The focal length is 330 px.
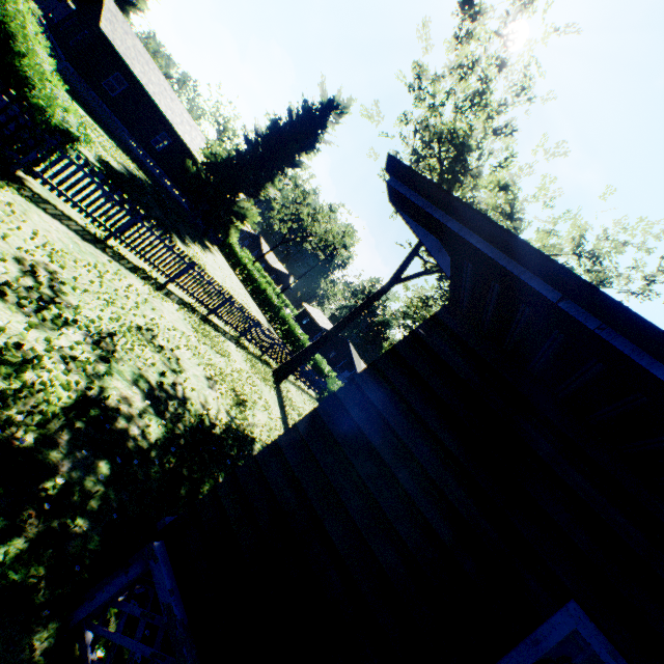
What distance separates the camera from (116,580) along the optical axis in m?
2.97

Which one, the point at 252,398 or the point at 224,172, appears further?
the point at 224,172

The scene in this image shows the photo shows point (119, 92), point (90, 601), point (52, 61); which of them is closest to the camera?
point (90, 601)

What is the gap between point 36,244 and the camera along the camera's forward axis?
661 cm

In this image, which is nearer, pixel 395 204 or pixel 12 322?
pixel 395 204

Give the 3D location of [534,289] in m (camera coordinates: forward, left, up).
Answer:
(1.74, -1.06, 0.22)

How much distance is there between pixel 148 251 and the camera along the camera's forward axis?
1097 cm

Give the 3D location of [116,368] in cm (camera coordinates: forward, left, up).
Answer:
(610, 396, -68)

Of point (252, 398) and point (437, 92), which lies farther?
point (437, 92)

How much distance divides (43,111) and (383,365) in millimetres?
9784

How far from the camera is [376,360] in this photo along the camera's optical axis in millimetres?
3121

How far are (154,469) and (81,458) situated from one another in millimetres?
1190

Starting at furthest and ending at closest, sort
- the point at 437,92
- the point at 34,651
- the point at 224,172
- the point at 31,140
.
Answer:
1. the point at 224,172
2. the point at 437,92
3. the point at 31,140
4. the point at 34,651

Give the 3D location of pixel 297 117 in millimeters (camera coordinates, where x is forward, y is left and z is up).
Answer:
(32656, 3419, 21073)

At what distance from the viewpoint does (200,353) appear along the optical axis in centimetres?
1024

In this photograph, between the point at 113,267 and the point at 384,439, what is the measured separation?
9.44 meters

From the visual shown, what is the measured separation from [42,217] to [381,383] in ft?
29.3

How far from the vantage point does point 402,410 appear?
9.41 feet

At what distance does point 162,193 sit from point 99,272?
1029 inches

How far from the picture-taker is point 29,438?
378 cm

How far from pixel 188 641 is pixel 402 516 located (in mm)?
1910

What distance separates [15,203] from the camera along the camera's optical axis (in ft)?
22.3

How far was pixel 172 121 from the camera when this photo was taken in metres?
29.4
